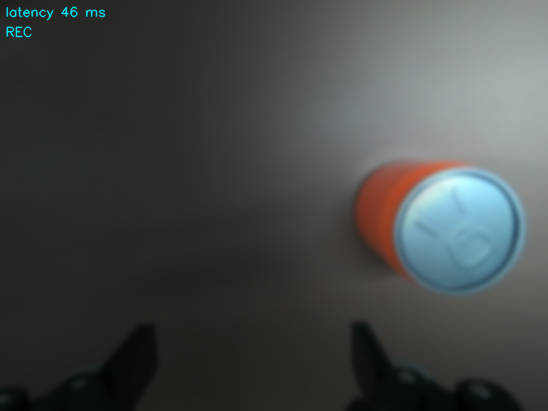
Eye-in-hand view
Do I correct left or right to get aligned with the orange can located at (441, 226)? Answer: right
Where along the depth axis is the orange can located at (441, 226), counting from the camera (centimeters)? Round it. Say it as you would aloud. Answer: forty-two centimetres
